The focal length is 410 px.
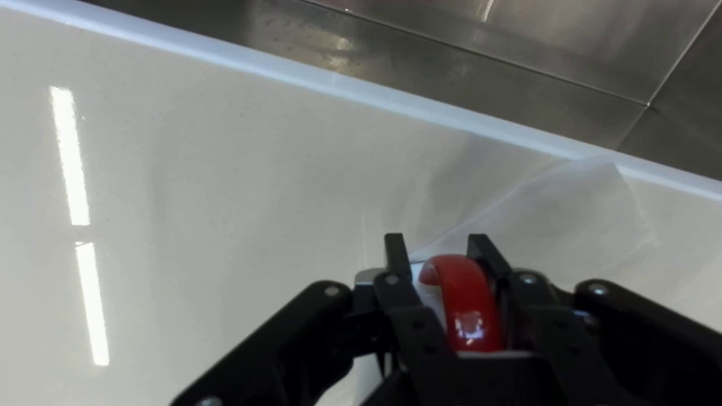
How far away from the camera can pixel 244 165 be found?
0.576ft

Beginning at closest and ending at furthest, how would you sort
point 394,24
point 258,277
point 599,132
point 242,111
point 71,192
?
point 242,111, point 71,192, point 258,277, point 394,24, point 599,132

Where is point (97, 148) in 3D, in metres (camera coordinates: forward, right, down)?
(0.169, -0.109, -0.023)

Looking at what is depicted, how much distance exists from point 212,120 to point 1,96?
7.7 centimetres

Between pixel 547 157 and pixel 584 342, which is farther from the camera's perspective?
pixel 547 157

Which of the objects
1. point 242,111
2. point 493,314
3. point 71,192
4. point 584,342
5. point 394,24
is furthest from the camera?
point 394,24

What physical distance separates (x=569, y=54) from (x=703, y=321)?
0.665ft

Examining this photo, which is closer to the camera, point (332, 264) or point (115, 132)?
point (115, 132)

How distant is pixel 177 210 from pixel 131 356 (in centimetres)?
12.3

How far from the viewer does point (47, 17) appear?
141 mm

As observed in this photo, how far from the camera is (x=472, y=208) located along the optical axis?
0.625 feet

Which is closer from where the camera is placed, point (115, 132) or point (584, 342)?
point (584, 342)

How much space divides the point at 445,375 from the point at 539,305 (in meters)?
0.042

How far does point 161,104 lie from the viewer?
6.26 inches

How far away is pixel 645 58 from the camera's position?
319mm

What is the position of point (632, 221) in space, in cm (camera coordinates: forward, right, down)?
(19.5, 12.6, 0.8)

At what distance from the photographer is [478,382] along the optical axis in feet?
0.273

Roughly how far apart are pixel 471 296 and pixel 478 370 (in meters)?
0.047

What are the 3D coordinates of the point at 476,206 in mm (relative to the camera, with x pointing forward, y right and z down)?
(190, 52, 0)

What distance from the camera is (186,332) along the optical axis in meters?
0.240

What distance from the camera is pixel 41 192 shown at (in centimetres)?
18.1

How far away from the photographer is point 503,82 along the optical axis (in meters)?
0.328

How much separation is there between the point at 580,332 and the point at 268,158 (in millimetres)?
129
